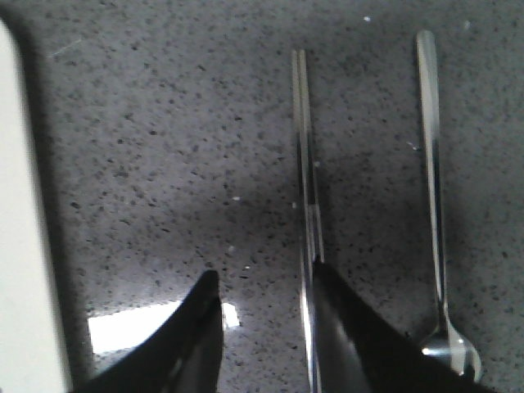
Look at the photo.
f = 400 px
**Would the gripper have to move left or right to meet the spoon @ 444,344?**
right

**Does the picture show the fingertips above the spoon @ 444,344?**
yes

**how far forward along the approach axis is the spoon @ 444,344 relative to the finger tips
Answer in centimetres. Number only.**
5.4

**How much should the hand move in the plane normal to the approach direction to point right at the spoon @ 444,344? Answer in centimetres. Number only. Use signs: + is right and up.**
(8.3, -6.4)

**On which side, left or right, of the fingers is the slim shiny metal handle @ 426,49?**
right

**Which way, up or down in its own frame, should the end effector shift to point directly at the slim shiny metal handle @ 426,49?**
up

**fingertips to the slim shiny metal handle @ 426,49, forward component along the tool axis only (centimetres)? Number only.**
10.9

